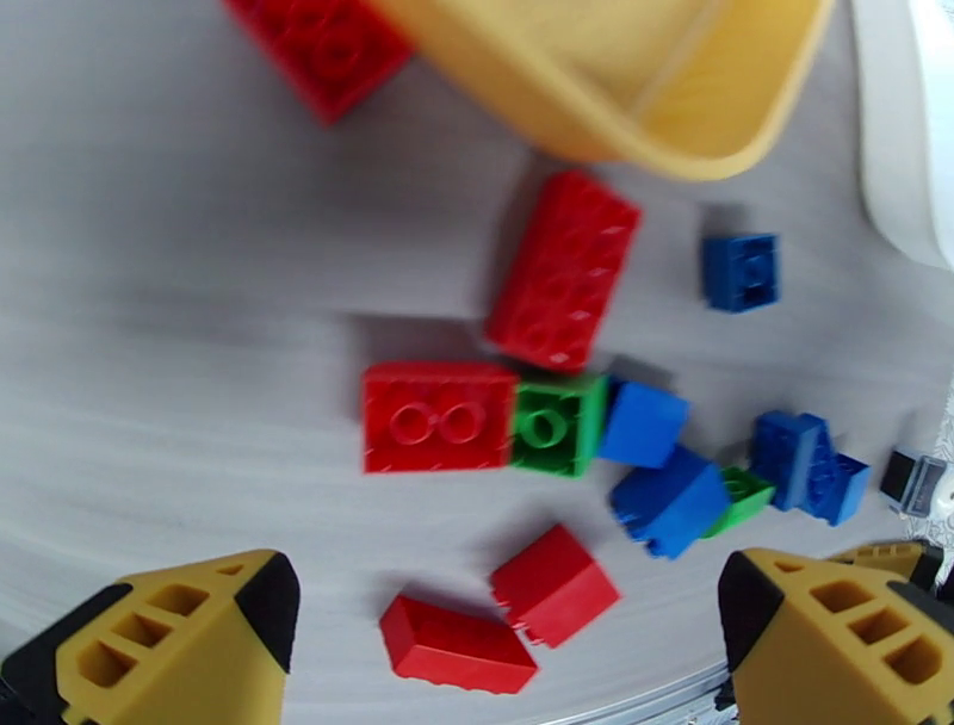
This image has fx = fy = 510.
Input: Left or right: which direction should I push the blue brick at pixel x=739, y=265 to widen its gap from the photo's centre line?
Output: Right.
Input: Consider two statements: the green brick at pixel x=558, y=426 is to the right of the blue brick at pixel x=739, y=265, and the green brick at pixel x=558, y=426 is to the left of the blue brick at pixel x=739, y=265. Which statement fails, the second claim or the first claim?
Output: The first claim.
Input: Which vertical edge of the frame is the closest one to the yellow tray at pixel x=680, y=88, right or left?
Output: Right.
